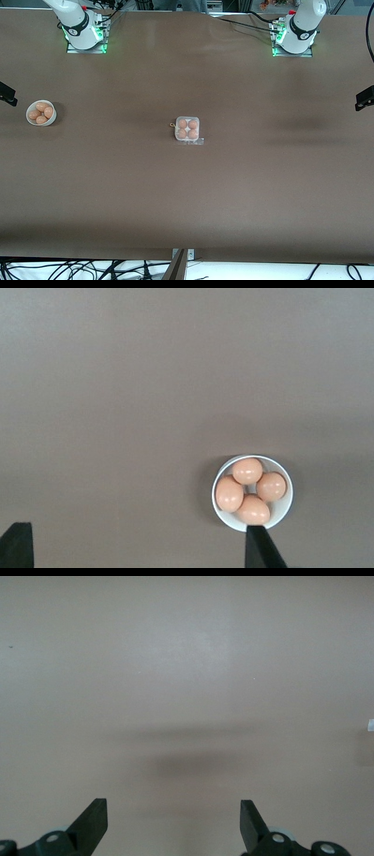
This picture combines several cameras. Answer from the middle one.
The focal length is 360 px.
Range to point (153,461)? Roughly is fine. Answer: Point (153,461) has a depth from the camera of 0.57 m.
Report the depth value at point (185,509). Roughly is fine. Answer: The distance between the lens and point (185,509) is 0.59 m.
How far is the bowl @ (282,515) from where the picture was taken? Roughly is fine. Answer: Along the camera's viewing axis, the bowl @ (282,515) is 0.55 m out.
